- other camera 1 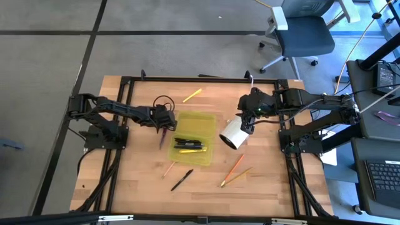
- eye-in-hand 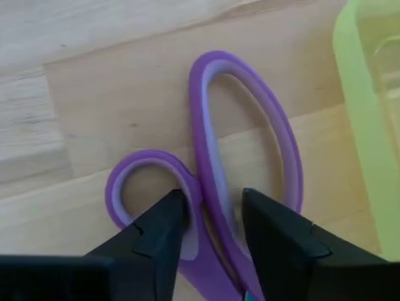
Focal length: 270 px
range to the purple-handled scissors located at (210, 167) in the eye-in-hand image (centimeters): 10
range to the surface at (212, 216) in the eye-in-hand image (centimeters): 10
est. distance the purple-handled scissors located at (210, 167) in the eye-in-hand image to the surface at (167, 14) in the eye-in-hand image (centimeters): 6
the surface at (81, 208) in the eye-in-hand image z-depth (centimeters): 10
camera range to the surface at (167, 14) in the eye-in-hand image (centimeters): 10
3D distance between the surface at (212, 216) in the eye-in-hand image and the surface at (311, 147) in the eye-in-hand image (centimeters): 5
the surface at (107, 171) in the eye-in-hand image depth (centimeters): 10
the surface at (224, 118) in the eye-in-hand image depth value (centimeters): 10
